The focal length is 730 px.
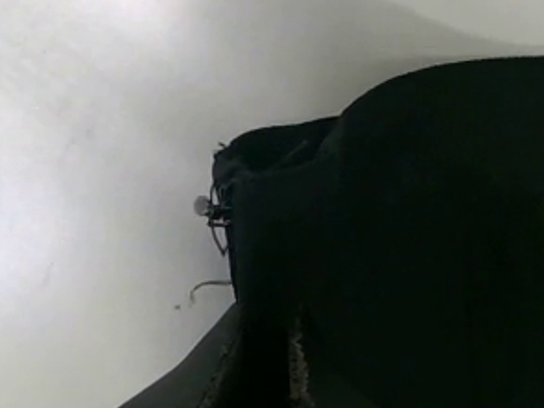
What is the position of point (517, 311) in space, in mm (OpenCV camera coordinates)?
(61, 27, 177)

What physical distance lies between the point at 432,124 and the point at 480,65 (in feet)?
0.058

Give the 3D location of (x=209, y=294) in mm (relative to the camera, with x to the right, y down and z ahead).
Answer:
(-16, 24, 191)

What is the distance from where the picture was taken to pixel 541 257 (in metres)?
0.175

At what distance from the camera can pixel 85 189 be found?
183mm

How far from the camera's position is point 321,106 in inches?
7.01

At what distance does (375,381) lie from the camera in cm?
17.7

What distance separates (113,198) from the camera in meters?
0.183

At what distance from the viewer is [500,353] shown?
17.8 cm

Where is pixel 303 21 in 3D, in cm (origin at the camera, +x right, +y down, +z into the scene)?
(0.8, -4.3, 17.2)

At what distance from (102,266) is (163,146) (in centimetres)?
3.6

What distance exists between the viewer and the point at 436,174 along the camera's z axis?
17.2 cm

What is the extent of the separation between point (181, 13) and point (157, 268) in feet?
0.210

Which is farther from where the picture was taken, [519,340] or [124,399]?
[124,399]

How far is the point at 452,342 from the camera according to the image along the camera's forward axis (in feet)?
0.582

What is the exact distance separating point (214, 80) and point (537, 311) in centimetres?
9.8

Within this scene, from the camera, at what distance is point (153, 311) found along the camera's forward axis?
19.2 cm

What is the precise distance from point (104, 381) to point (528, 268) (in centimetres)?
11.6

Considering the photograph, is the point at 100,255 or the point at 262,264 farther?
the point at 100,255

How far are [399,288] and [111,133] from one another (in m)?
0.080
